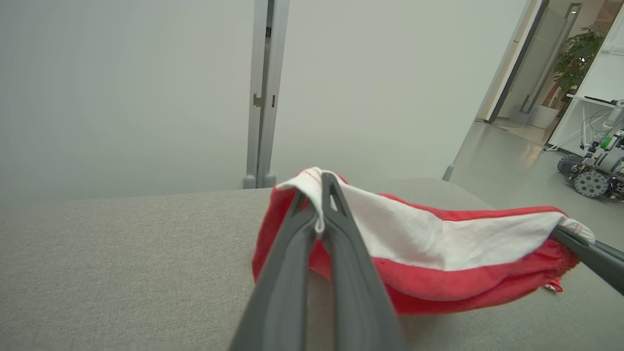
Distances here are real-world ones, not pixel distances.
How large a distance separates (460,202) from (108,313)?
2.247 feet

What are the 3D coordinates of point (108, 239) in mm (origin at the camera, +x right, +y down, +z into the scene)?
(-279, 101, 311)

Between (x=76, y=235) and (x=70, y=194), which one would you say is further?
(x=70, y=194)

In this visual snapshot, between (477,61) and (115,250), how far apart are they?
123.7 centimetres

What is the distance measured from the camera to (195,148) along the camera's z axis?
0.657 metres

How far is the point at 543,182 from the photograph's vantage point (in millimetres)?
2003

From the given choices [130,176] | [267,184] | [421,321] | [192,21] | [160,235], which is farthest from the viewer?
[267,184]

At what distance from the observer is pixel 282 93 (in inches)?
27.27

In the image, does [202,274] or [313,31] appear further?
[313,31]

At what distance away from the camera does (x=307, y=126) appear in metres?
0.776

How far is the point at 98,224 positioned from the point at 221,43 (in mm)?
458

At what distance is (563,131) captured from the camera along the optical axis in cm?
268.7

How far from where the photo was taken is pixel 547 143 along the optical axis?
291.4 centimetres

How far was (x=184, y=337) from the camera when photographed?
0.745 ft

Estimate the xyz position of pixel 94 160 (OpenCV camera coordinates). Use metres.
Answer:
(-0.546, -0.013, 0.566)

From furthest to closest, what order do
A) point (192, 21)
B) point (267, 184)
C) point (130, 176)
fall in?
point (267, 184), point (130, 176), point (192, 21)

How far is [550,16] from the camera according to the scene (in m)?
2.999

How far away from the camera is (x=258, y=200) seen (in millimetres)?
452

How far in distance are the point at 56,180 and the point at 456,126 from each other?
4.590ft

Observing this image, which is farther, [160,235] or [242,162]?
[242,162]

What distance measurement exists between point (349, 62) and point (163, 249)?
67.9cm

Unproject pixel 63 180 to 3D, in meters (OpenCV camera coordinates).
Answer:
(-0.622, 0.036, 0.556)

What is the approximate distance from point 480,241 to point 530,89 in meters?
4.812
